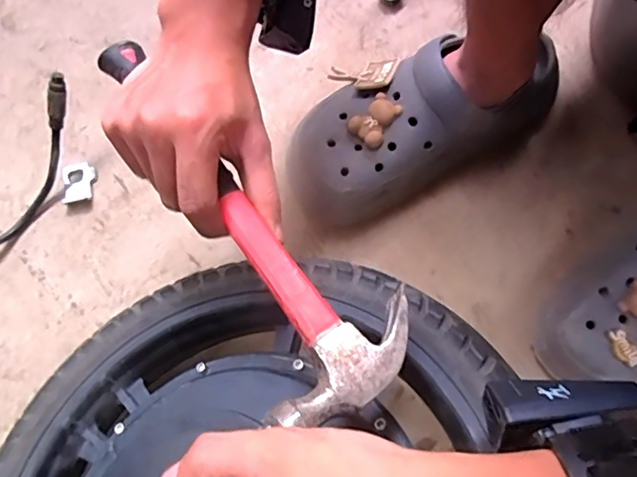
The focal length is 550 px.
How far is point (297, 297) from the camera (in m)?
0.31
